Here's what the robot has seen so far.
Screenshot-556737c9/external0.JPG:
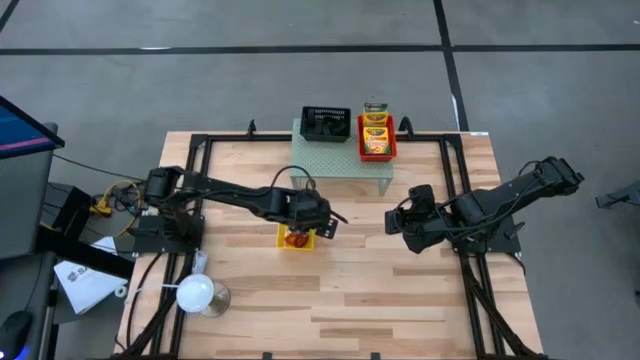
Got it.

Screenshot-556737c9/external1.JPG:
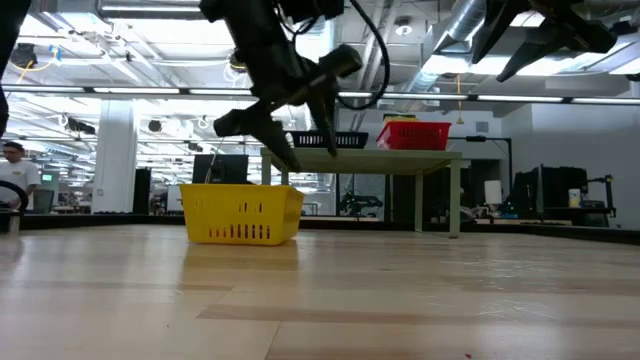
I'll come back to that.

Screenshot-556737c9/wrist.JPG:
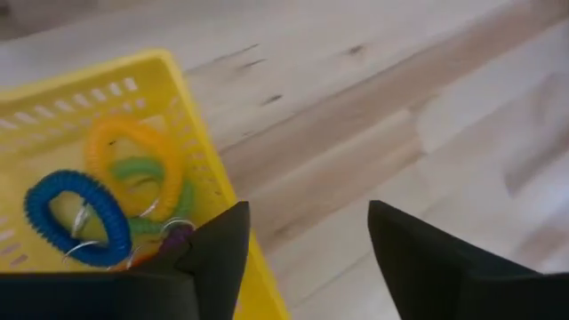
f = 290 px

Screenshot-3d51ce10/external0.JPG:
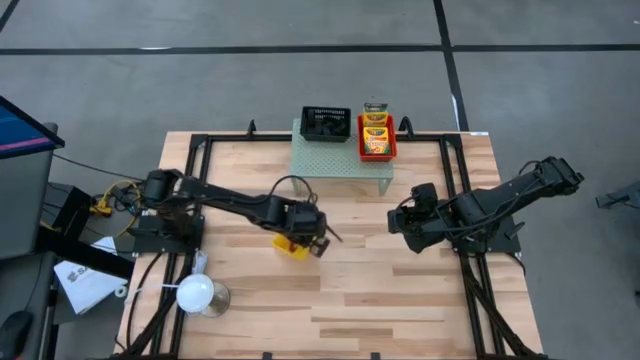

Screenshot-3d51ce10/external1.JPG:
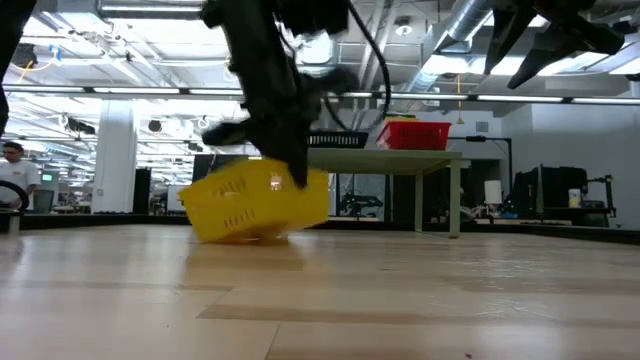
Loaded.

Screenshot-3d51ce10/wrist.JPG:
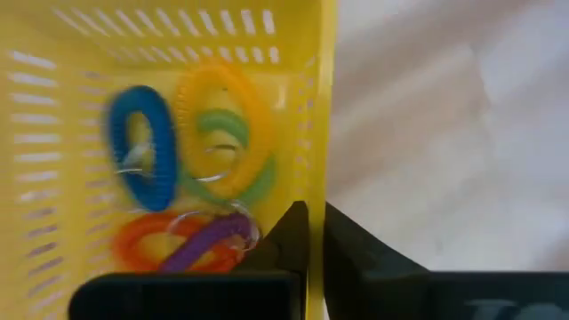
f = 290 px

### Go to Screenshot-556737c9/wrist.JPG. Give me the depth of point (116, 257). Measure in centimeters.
15.0 centimeters.

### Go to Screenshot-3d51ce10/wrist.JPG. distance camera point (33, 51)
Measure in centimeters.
12.4 centimeters.

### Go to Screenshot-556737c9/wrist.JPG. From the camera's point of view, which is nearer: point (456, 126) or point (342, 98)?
Point (342, 98).

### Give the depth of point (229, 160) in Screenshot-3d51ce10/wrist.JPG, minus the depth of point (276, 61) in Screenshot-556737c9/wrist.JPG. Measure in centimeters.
-3.8 centimeters.

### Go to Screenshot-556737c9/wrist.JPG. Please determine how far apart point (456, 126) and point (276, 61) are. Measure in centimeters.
17.6 centimeters.

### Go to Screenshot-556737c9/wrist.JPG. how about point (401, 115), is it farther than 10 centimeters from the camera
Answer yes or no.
Yes.

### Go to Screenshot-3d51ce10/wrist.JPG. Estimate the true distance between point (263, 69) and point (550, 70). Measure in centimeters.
21.2 centimeters.

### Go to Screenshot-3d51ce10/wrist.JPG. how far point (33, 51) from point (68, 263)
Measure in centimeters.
10.2 centimeters.

